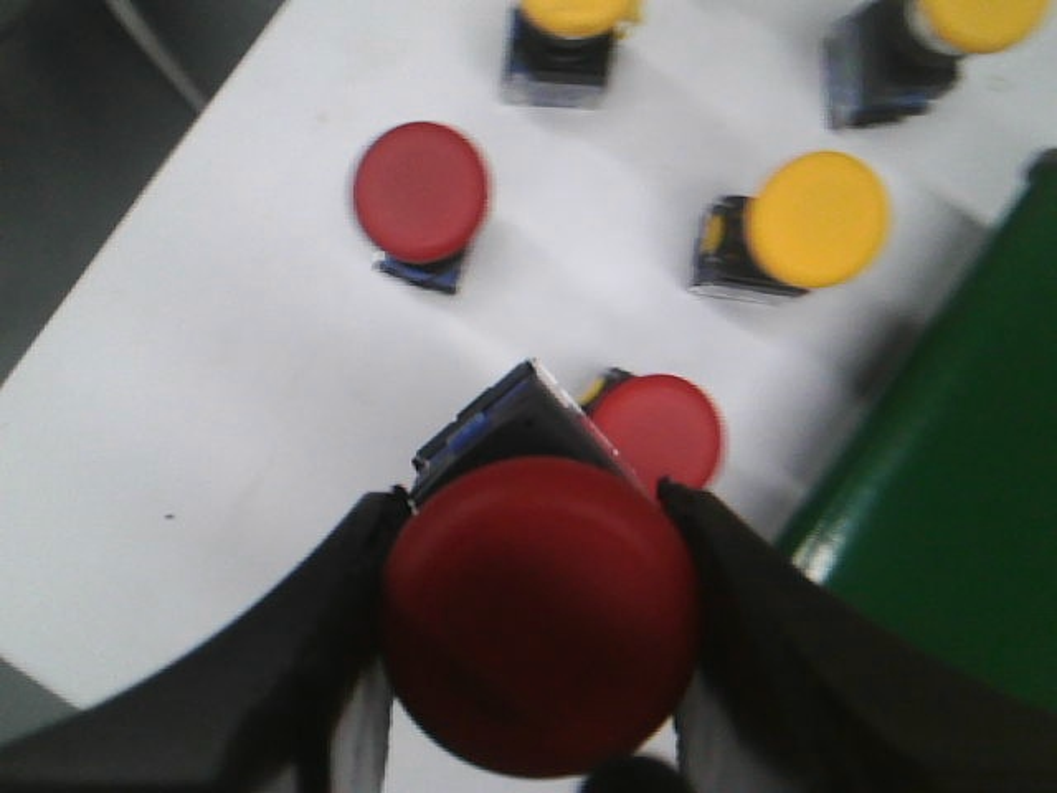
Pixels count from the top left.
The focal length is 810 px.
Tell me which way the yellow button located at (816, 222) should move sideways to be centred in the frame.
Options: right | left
left
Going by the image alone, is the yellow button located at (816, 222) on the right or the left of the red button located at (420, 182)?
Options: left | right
right
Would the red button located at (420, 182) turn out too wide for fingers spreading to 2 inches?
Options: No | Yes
No
